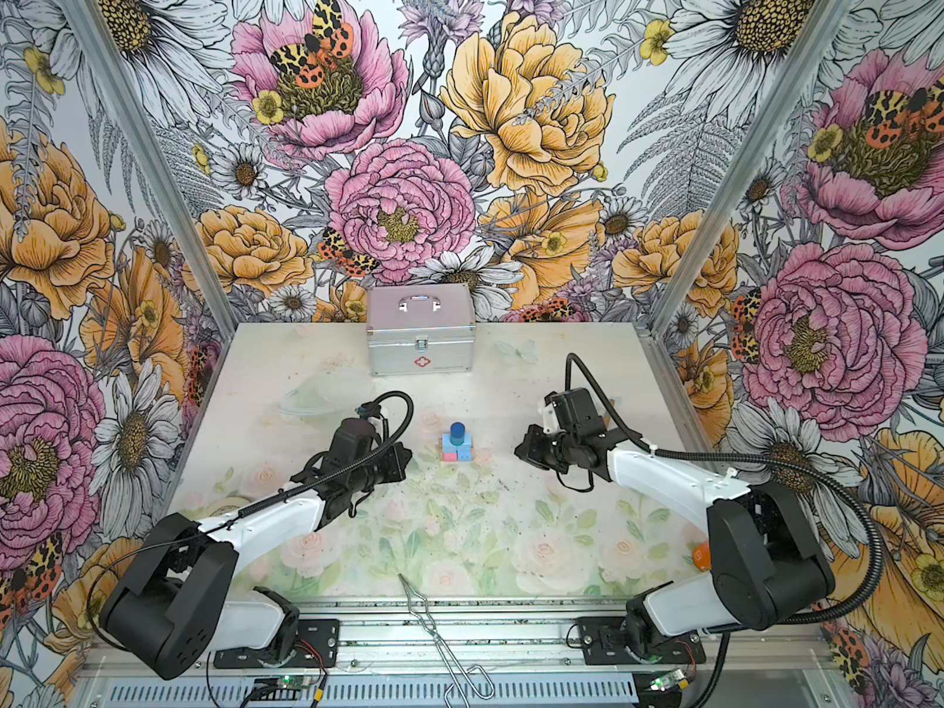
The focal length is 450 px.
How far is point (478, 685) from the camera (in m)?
0.720
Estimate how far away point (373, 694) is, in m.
0.714
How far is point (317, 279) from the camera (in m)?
1.149
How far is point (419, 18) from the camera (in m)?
0.748
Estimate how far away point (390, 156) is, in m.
0.915
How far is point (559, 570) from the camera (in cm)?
84.2
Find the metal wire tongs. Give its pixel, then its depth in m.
(476, 683), 0.721 m
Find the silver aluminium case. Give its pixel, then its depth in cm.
(410, 332), 103.2 cm
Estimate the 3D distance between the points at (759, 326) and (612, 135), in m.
0.485
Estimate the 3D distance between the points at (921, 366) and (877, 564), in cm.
36.7
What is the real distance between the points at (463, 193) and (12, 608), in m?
1.025
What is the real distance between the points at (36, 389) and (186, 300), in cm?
44.2
